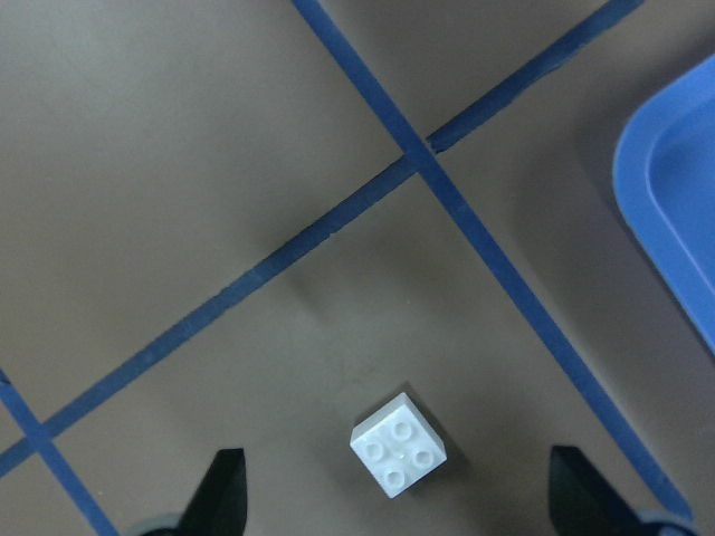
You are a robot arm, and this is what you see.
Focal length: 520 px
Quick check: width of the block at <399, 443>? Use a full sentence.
Width-wise, the block at <399, 443> comes in at 34 mm.
